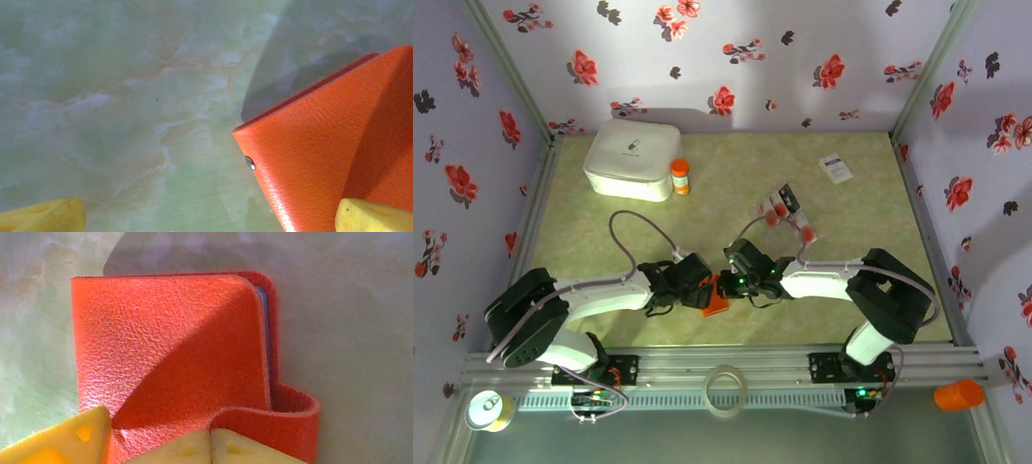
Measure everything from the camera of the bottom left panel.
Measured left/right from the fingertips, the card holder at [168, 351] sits 0.5 in to the left.
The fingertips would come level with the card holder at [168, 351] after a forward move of 0.7 in.
